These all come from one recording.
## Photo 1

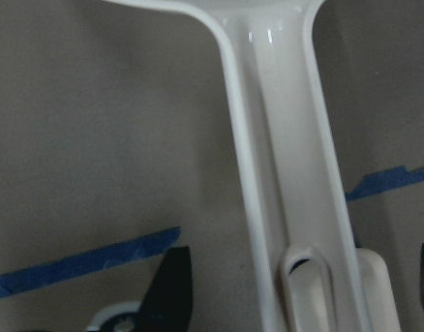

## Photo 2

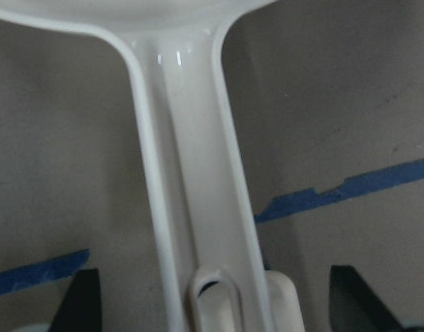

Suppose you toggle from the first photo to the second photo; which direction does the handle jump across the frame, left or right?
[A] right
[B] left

B

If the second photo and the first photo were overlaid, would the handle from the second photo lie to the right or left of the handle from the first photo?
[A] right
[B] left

B

